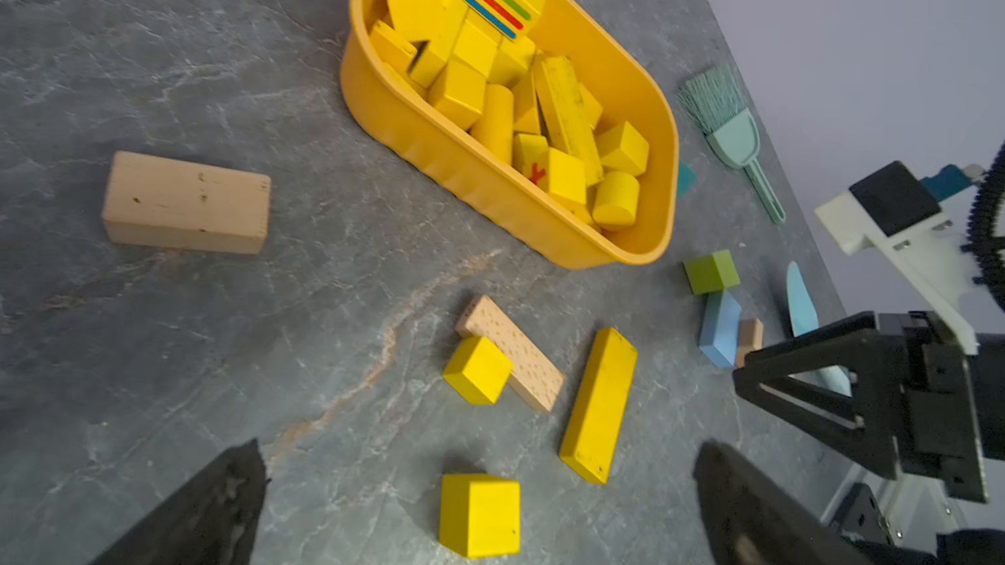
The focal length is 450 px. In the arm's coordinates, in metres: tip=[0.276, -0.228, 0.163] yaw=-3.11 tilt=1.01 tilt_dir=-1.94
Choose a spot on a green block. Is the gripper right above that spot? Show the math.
Green block: pixel (709, 271)
Going straight down, the gripper lands at: (303, 451)
Offset right in the picture ~ 0.321 m
Offset up in the picture ~ 0.130 m
Picture right, in the arm's axes = (cos(yaw), sin(yaw)) = (cos(-3.11), sin(-3.11)) = (-1.000, -0.032)
Picture up, in the arm's axes = (-sin(yaw), cos(yaw)) = (0.032, -1.000)
Move = offset right * picture right + offset up * picture up = 0.321 * (-1.000, -0.032) + 0.130 * (0.032, -1.000) = (-0.317, -0.140) m
Goal = tip + move = (0.276, -0.228) + (-0.317, -0.140) = (-0.041, -0.368) m
Length of the move = sqrt((-0.317)**2 + (-0.140)**2) = 0.347 m
Lined up (within 0.02 m)? 0.347 >= 0.02, so no
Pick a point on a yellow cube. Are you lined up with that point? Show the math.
Yellow cube: pixel (481, 527)
Going straight down, the gripper lands at: (303, 451)
Offset right in the picture ~ 0.080 m
Offset up in the picture ~ -0.031 m
Picture right, in the arm's axes = (cos(yaw), sin(yaw)) = (cos(-3.11), sin(-3.11)) = (-1.000, -0.032)
Picture up, in the arm's axes = (-sin(yaw), cos(yaw)) = (0.032, -1.000)
Move = offset right * picture right + offset up * picture up = 0.080 * (-1.000, -0.032) + (-0.031) * (0.032, -1.000) = (-0.081, 0.028) m
Goal = tip + move = (0.276, -0.228) + (-0.081, 0.028) = (0.195, -0.200) m
Length of the move = sqrt((-0.081)**2 + 0.028**2) = 0.086 m
Lined up (within 0.02 m)? 0.086 >= 0.02, so no
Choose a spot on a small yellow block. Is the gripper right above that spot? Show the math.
Small yellow block: pixel (590, 438)
Going straight down, the gripper lands at: (303, 451)
Offset right in the picture ~ 0.171 m
Offset up in the picture ~ 0.006 m
Picture right, in the arm's axes = (cos(yaw), sin(yaw)) = (cos(-3.11), sin(-3.11)) = (-1.000, -0.032)
Picture up, in the arm's axes = (-sin(yaw), cos(yaw)) = (0.032, -1.000)
Move = offset right * picture right + offset up * picture up = 0.171 * (-1.000, -0.032) + 0.006 * (0.032, -1.000) = (-0.171, -0.011) m
Goal = tip + move = (0.276, -0.228) + (-0.171, -0.011) = (0.105, -0.239) m
Length of the move = sqrt((-0.171)**2 + (-0.011)**2) = 0.171 m
Lined up (within 0.02 m)? 0.171 >= 0.02, so no
